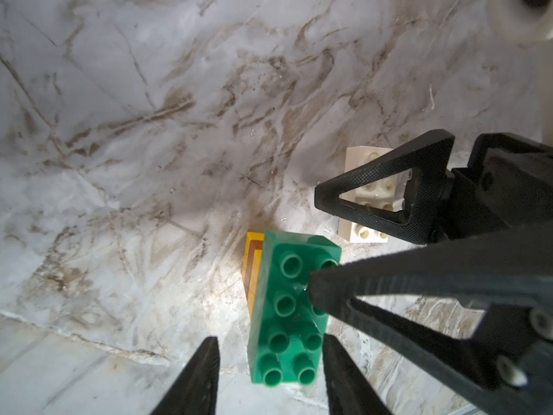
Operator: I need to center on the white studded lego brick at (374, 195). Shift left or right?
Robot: Right.
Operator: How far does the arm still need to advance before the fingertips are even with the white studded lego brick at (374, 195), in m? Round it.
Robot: Roughly 0.10 m.
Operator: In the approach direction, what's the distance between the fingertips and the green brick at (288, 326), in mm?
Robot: Roughly 8 mm.
